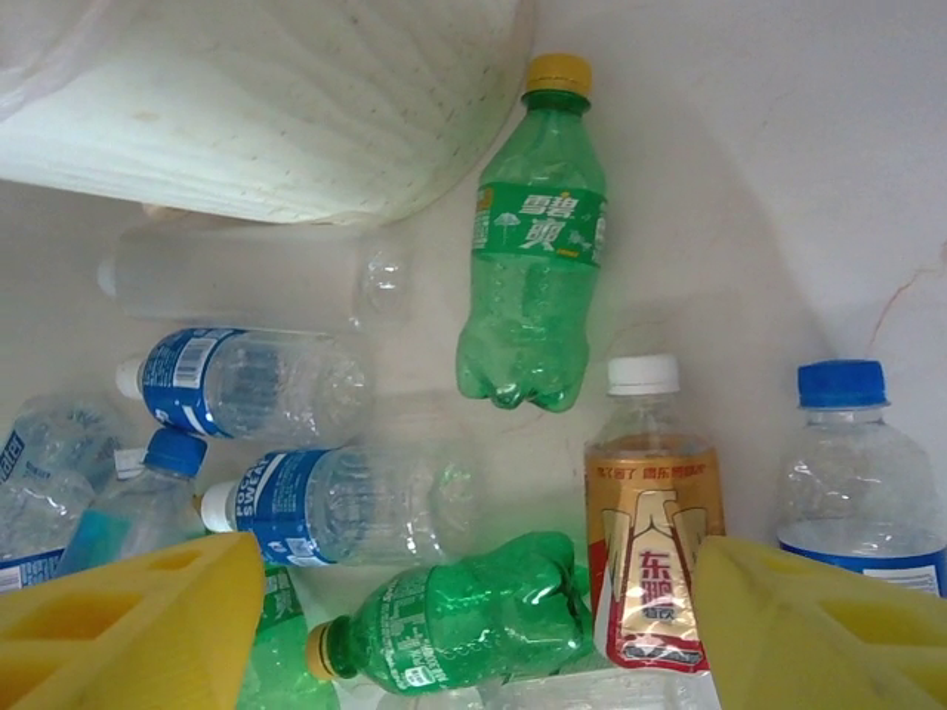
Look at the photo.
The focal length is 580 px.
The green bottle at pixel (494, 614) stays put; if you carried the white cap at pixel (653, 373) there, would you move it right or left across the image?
left

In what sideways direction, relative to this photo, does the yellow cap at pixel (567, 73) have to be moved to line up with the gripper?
left

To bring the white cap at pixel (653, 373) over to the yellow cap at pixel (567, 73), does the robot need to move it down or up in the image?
up

